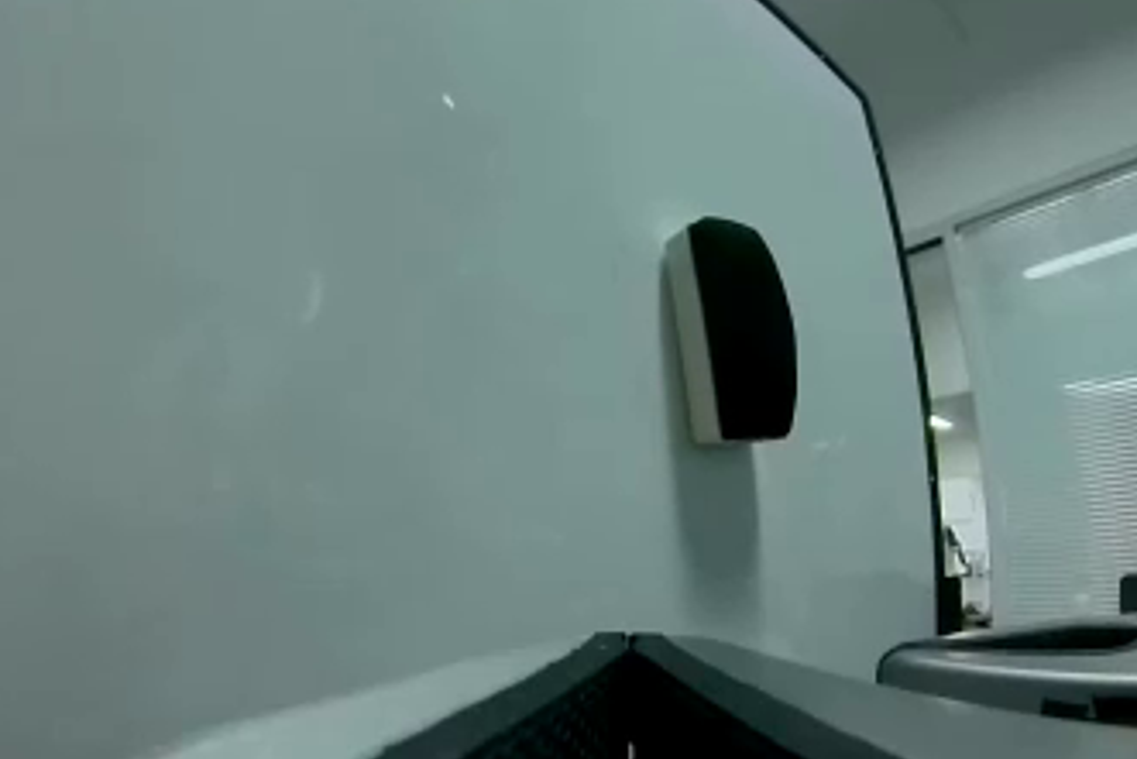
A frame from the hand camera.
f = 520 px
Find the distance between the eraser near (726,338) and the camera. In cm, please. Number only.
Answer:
23.8
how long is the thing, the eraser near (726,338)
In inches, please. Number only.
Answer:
4.3
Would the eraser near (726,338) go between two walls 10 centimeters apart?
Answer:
yes
